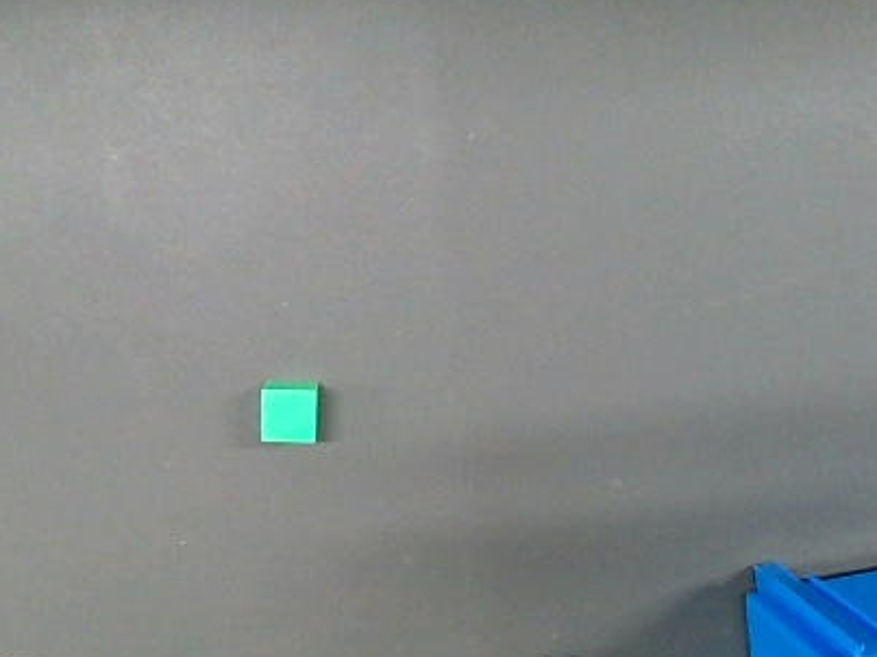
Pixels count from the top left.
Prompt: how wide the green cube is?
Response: About 0.038 meters.

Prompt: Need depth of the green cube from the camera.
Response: About 0.564 meters.

